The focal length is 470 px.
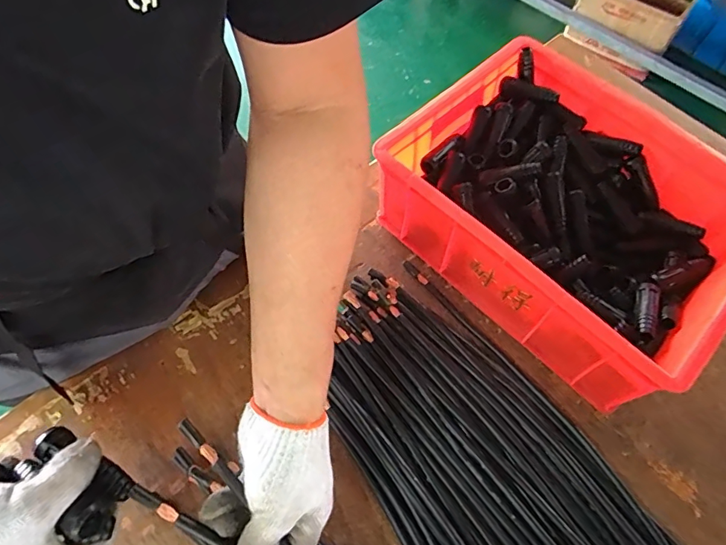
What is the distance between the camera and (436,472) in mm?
505

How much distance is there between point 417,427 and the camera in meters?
0.527

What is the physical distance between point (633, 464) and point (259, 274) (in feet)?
1.527

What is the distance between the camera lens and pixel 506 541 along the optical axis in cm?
47.3

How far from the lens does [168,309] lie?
0.515m

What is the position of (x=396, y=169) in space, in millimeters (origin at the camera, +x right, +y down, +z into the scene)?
(39, -117, 534)

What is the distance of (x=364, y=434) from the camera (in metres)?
0.517

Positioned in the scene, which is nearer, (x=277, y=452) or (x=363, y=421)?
(x=277, y=452)

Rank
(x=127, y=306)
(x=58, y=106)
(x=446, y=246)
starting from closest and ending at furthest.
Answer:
(x=58, y=106) < (x=127, y=306) < (x=446, y=246)

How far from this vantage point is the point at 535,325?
537mm

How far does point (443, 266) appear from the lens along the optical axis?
0.610 m

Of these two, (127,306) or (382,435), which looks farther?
(382,435)

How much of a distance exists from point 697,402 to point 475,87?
0.472 m

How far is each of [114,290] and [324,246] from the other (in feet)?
0.708

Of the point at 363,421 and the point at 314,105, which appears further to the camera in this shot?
the point at 363,421

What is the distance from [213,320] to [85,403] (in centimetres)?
16.4

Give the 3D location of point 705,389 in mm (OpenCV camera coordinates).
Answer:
(416, 142, 556)

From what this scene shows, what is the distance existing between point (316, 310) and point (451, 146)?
35.4 centimetres

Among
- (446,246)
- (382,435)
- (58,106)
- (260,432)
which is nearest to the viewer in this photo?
(58,106)

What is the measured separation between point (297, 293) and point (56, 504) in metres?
0.210

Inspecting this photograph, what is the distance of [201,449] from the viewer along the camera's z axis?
0.391 m

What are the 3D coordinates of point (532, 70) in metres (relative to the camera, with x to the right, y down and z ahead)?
(0.232, -0.274, 0.633)

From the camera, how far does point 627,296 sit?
0.538 m
